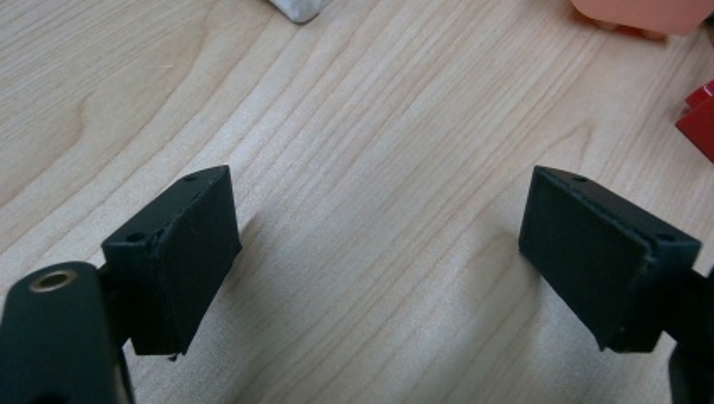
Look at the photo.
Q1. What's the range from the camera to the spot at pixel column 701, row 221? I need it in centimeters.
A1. 10.6 cm

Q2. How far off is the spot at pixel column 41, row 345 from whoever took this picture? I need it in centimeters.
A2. 4.0 cm

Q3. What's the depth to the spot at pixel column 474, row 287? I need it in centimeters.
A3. 9.7 cm

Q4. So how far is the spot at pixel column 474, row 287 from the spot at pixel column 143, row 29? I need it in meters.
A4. 0.143 m

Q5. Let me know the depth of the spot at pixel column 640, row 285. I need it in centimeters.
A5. 5.4 cm

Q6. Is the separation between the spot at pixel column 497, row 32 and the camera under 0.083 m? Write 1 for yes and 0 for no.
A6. 0

